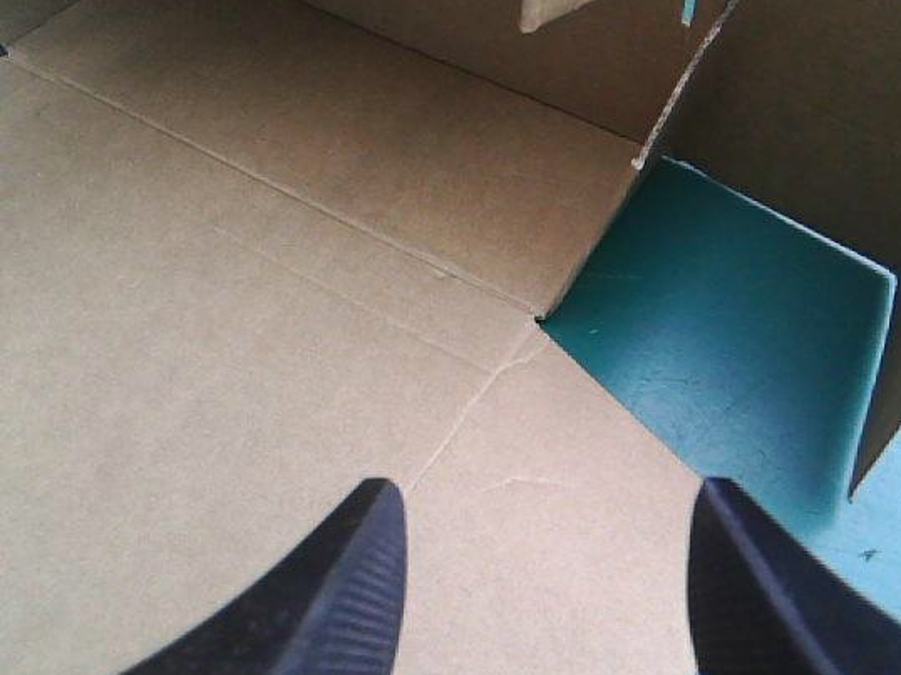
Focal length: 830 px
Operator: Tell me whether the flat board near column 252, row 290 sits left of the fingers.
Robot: Yes
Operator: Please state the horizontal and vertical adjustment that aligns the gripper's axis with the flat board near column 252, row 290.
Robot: Left: 10.4 centimetres / down: 2.3 centimetres
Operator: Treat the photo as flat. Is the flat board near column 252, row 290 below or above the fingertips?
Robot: Above
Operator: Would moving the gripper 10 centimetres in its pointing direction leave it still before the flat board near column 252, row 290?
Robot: Yes
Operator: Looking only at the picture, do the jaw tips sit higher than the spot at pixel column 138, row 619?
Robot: Yes
